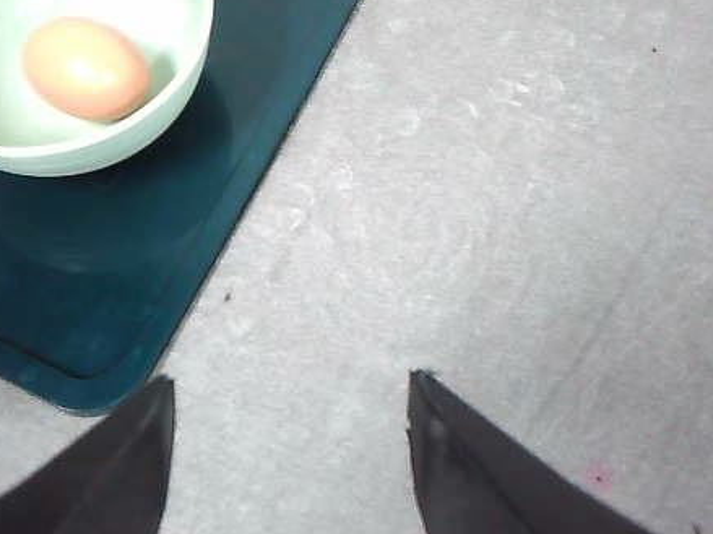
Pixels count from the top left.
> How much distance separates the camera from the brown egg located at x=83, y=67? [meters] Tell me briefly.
Approximately 0.306 m.
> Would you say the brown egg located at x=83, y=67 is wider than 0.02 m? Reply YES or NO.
YES
